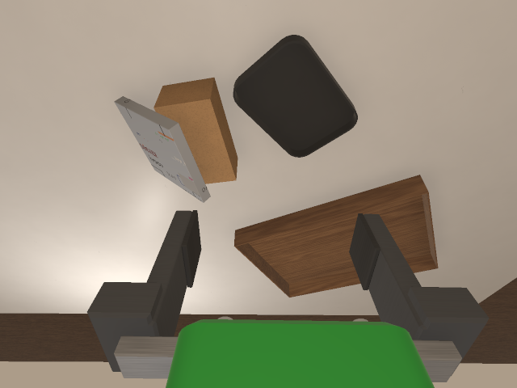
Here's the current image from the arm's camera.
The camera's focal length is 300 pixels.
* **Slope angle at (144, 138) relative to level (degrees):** 41
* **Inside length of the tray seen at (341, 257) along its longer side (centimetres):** 32.9
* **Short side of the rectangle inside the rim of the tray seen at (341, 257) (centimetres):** 26.2
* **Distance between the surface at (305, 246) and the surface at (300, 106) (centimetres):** 33.2
